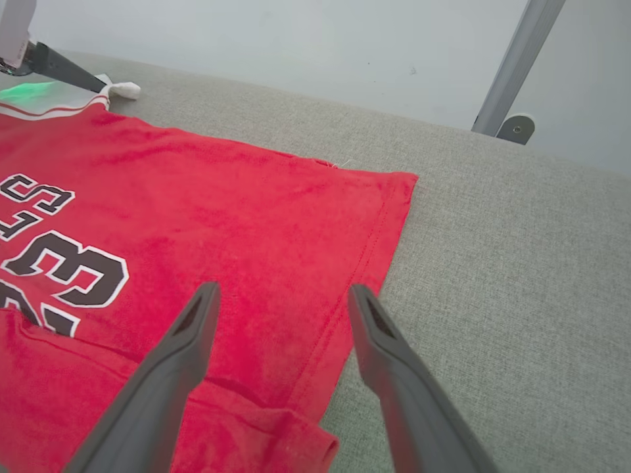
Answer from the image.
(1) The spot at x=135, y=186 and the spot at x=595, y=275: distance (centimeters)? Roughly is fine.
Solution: 31 cm.
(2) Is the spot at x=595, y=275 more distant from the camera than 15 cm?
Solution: Yes.
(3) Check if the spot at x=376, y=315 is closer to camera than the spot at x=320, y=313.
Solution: Yes.
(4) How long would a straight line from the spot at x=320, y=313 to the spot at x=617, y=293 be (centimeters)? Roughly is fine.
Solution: 18 cm.
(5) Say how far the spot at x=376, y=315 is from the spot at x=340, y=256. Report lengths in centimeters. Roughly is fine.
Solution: 11 cm.
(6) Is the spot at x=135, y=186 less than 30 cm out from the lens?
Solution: Yes.
